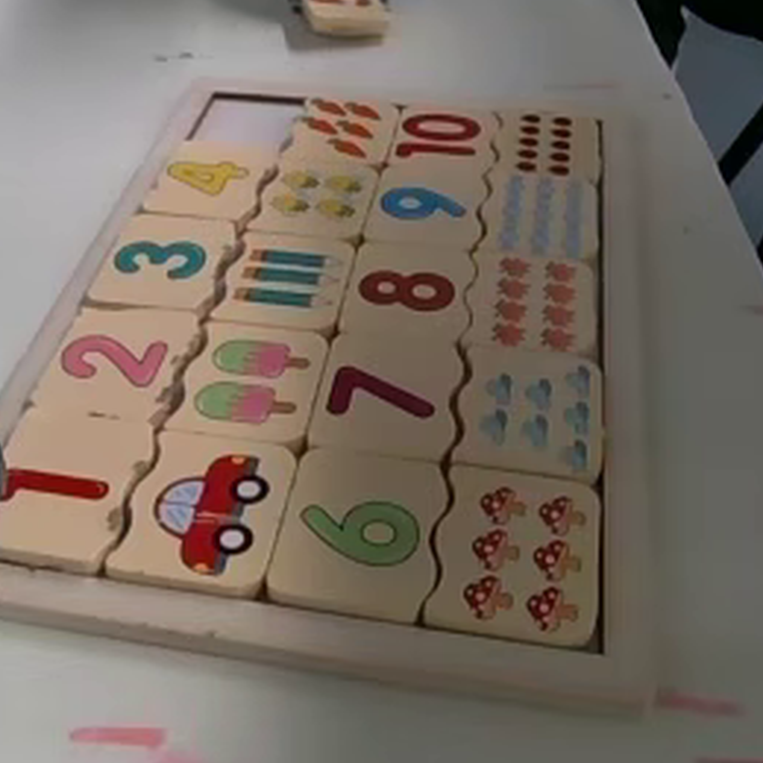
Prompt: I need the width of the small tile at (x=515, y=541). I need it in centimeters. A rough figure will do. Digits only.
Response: 3

